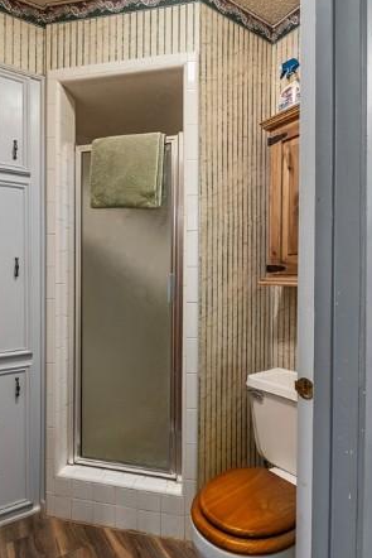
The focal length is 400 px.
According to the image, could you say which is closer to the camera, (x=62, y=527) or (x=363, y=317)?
(x=363, y=317)

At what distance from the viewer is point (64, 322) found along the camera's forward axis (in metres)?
1.99

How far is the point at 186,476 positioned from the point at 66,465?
65 cm

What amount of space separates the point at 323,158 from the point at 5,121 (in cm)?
165

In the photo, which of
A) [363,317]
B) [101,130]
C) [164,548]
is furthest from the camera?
[101,130]

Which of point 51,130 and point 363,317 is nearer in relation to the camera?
point 363,317

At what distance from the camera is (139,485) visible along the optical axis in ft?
6.03

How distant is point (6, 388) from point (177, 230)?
111cm

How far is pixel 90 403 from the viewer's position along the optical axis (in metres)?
2.11

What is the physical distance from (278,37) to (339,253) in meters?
1.75

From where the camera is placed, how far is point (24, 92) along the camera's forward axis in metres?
1.91

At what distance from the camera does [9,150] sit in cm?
188

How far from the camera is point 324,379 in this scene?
0.74m

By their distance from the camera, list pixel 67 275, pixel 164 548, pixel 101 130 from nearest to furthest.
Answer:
1. pixel 164 548
2. pixel 67 275
3. pixel 101 130

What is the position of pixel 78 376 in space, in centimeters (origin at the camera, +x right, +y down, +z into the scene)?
(-56, 51, 207)

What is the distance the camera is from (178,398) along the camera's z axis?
77.8 inches

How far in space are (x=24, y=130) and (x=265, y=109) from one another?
119 centimetres

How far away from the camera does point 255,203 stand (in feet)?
6.47

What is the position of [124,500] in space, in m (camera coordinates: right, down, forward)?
(-0.29, 1.03, 1.83)

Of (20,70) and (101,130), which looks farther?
(101,130)

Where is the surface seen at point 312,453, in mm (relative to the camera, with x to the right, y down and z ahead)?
(246, 342, 767)

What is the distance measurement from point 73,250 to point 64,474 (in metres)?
1.11

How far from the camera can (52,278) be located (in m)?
1.98
